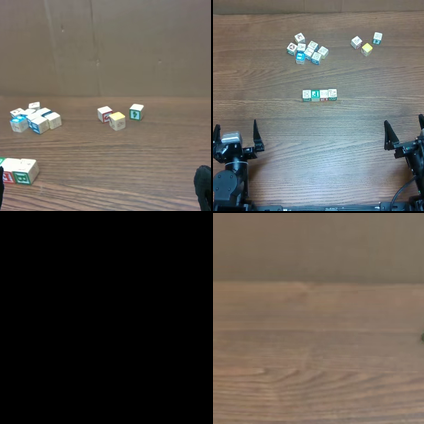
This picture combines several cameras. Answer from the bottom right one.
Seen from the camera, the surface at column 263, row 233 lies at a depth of 60.4 cm.
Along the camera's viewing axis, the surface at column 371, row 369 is 40.5 cm out.
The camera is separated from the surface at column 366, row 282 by 63.0 cm.
